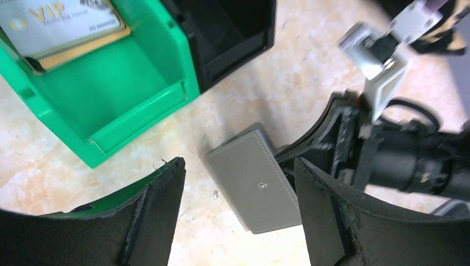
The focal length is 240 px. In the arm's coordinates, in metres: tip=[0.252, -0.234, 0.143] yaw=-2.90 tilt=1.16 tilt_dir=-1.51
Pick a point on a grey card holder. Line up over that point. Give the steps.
Grey card holder: at (255, 182)
Spot straight below the gripper: (193, 177)
Error right in the image ≈ 0.048 m
Error up in the image ≈ -0.007 m
Image right, in the arm's axes = (cos(yaw), sin(yaw)) = (cos(-2.90), sin(-2.90)) = (-0.971, -0.239)
Image up, in the arm's axes = (-sin(yaw), cos(yaw)) = (0.239, -0.971)
Move = error right × image right + error up × image up = 0.048 × (-0.971, -0.239) + (-0.007) × (0.239, -0.971) = (-0.048, -0.005) m
Target = tip + move = (0.252, -0.234) + (-0.048, -0.005) = (0.204, -0.239) m
Length of the move = √((-0.048)² + (-0.005)²) = 0.048 m
Already lined up (within 0.02 m)? 0.048 ≥ 0.02, so no
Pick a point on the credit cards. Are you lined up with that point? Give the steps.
Credit cards: at (60, 22)
Spot straight below the gripper: (193, 177)
Error right in the image ≈ -0.136 m
Error up in the image ≈ 0.129 m
Image right, in the arm's axes = (cos(yaw), sin(yaw)) = (cos(-2.90), sin(-2.90)) = (-0.971, -0.239)
Image up, in the arm's axes = (-sin(yaw), cos(yaw)) = (0.239, -0.971)
Move = error right × image right + error up × image up = -0.136 × (-0.971, -0.239) + 0.129 × (0.239, -0.971) = (0.163, -0.093) m
Target = tip + move = (0.252, -0.234) + (0.163, -0.093) = (0.415, -0.327) m
Length of the move = √(0.163² + (-0.093)²) = 0.188 m
Lined up (within 0.02 m)? 0.188 ≥ 0.02, so no
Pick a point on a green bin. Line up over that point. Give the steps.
Green bin: at (138, 94)
Spot straight below the gripper: (193, 177)
Error right in the image ≈ -0.065 m
Error up in the image ≈ 0.084 m
Image right, in the arm's axes = (cos(yaw), sin(yaw)) = (cos(-2.90), sin(-2.90)) = (-0.971, -0.239)
Image up, in the arm's axes = (-sin(yaw), cos(yaw)) = (0.239, -0.971)
Move = error right × image right + error up × image up = -0.065 × (-0.971, -0.239) + 0.084 × (0.239, -0.971) = (0.083, -0.066) m
Target = tip + move = (0.252, -0.234) + (0.083, -0.066) = (0.335, -0.300) m
Length of the move = √(0.083² + (-0.066)²) = 0.106 m
Already lined up (within 0.02 m)? 0.106 ≥ 0.02, so no
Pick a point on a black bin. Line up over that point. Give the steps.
Black bin: at (233, 33)
Spot straight below the gripper: (193, 177)
Error right in the image ≈ 0.039 m
Error up in the image ≈ 0.186 m
Image right, in the arm's axes = (cos(yaw), sin(yaw)) = (cos(-2.90), sin(-2.90)) = (-0.971, -0.239)
Image up, in the arm's axes = (-sin(yaw), cos(yaw)) = (0.239, -0.971)
Move = error right × image right + error up × image up = 0.039 × (-0.971, -0.239) + 0.186 × (0.239, -0.971) = (0.007, -0.190) m
Target = tip + move = (0.252, -0.234) + (0.007, -0.190) = (0.259, -0.424) m
Length of the move = √(0.007² + (-0.190)²) = 0.190 m
Already lined up (within 0.02 m)? 0.190 ≥ 0.02, so no
